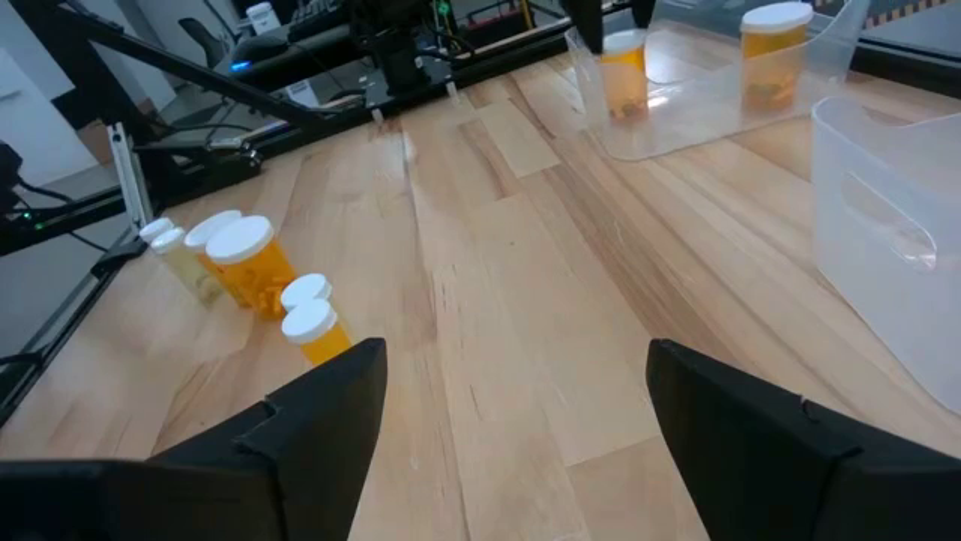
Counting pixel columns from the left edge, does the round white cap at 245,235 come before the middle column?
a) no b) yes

b)

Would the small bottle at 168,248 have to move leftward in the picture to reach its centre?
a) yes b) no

b)

